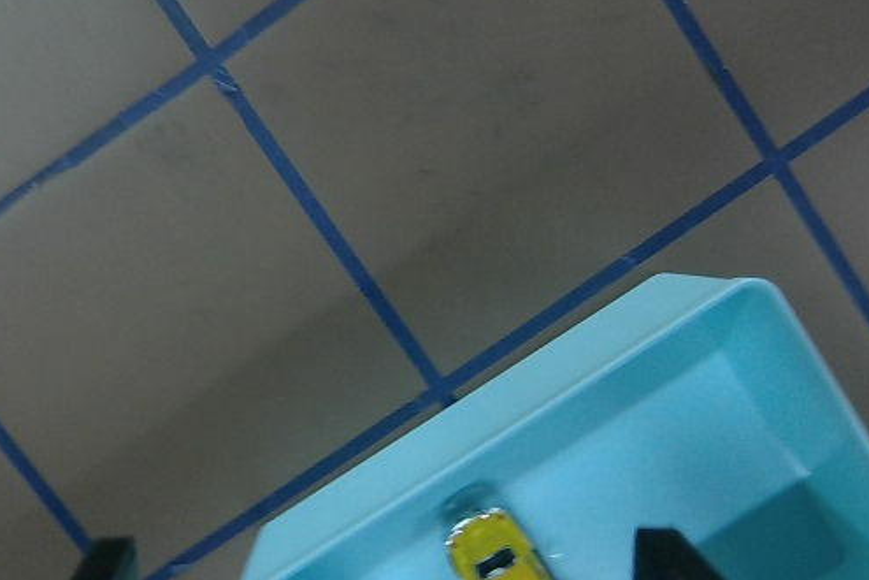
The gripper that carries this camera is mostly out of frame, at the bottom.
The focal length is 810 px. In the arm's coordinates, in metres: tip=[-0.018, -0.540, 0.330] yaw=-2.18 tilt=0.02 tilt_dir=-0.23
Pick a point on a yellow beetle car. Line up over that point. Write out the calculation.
Yellow beetle car: pixel (494, 554)
Where the gripper would land: (346, 312)
Gap right in the image ≈ 0.084 m
Gap up in the image ≈ -0.139 m
Image right, in the arm's axes = (cos(yaw), sin(yaw)) = (cos(-2.18), sin(-2.18)) = (-0.572, -0.820)
Image up, in the arm's axes = (-sin(yaw), cos(yaw)) = (0.820, -0.572)
Move = gap right × image right + gap up × image up = 0.084 × (-0.572, -0.820) + (-0.139) × (0.820, -0.572) = (-0.162, 0.011) m
Goal = tip + move = (-0.018, -0.540) + (-0.162, 0.011) = (-0.180, -0.529) m
Length of the move = √((-0.162)² + 0.011²) = 0.162 m
Lined up before the move (within 0.02 m)? 0.162 ≥ 0.02, so no
